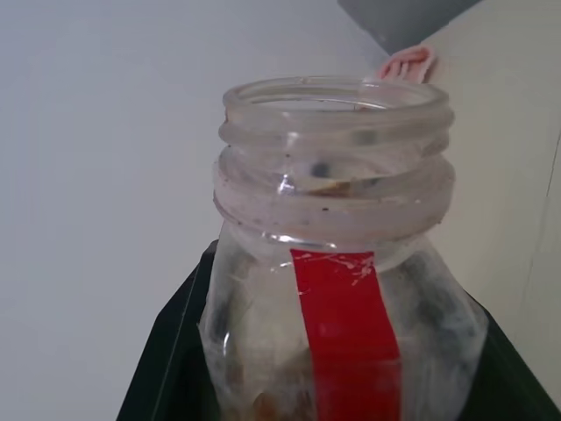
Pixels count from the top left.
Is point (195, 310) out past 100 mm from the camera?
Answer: no
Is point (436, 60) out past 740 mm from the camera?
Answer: no
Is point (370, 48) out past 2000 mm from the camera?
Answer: no
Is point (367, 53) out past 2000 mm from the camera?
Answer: no
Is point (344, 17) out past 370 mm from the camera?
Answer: yes
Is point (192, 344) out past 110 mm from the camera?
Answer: no
